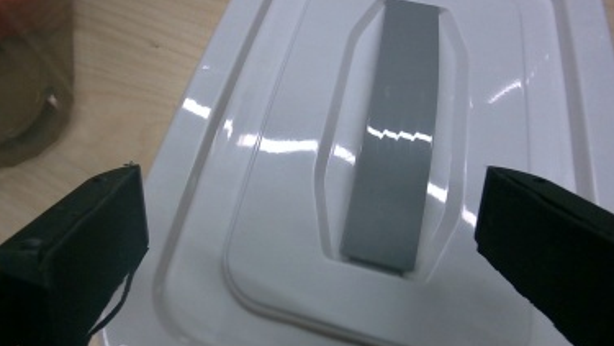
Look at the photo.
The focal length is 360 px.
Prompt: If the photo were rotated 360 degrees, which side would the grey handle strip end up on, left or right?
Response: right

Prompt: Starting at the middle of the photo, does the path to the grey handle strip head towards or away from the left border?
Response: away from

